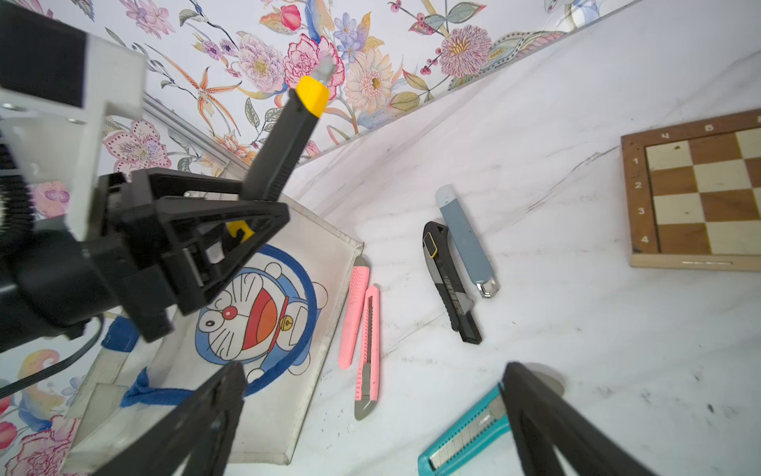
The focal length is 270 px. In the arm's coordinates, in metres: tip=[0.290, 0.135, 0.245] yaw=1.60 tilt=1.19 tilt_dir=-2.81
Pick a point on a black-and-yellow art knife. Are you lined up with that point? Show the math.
Black-and-yellow art knife: at (284, 140)
Going straight down, the gripper lands at: (522, 415)
Gap right in the picture ≈ -0.055 m
Gap up in the picture ≈ 0.138 m
Picture right, in the arm's axes = (cos(yaw), sin(yaw)) = (cos(1.60), sin(1.60)) = (-0.029, 1.000)
Picture up, in the arm's axes = (-sin(yaw), cos(yaw)) = (-1.000, -0.029)
Move = gap right · picture right + gap up · picture up = -0.055 · (-0.029, 1.000) + 0.138 · (-1.000, -0.029) = (-0.136, -0.059) m
Target = tip + move = (0.290, 0.135) + (-0.136, -0.059) = (0.154, 0.076) m
Distance to move = √((-0.136)² + (-0.059)²) = 0.148 m
Lined up (within 0.02 m)? 0.148 ≥ 0.02, so no
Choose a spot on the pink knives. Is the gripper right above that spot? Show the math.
Pink knives: at (369, 329)
Going straight down, the gripper lands at: (522, 415)
Gap right in the picture ≈ -0.171 m
Gap up in the picture ≈ 0.098 m
Picture right, in the arm's axes = (cos(yaw), sin(yaw)) = (cos(1.60), sin(1.60)) = (-0.029, 1.000)
Picture up, in the arm's axes = (-sin(yaw), cos(yaw)) = (-1.000, -0.029)
Move = gap right · picture right + gap up · picture up = -0.171 · (-0.029, 1.000) + 0.098 · (-1.000, -0.029) = (-0.093, -0.174) m
Target = tip + move = (0.290, 0.135) + (-0.093, -0.174) = (0.197, -0.039) m
Distance to move = √((-0.093)² + (-0.174)²) = 0.197 m
Lined up (within 0.02 m)? 0.197 ≥ 0.02, so no
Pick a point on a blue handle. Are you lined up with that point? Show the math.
Blue handle: at (312, 308)
Going straight down, the gripper lands at: (522, 415)
Gap right in the picture ≈ -0.214 m
Gap up in the picture ≈ 0.114 m
Picture right, in the arm's axes = (cos(yaw), sin(yaw)) = (cos(1.60), sin(1.60)) = (-0.029, 1.000)
Picture up, in the arm's axes = (-sin(yaw), cos(yaw)) = (-1.000, -0.029)
Move = gap right · picture right + gap up · picture up = -0.214 · (-0.029, 1.000) + 0.114 · (-1.000, -0.029) = (-0.108, -0.217) m
Target = tip + move = (0.290, 0.135) + (-0.108, -0.217) = (0.182, -0.082) m
Distance to move = √((-0.108)² + (-0.217)²) = 0.242 m
Lined up (within 0.02 m)? 0.242 ≥ 0.02, so no
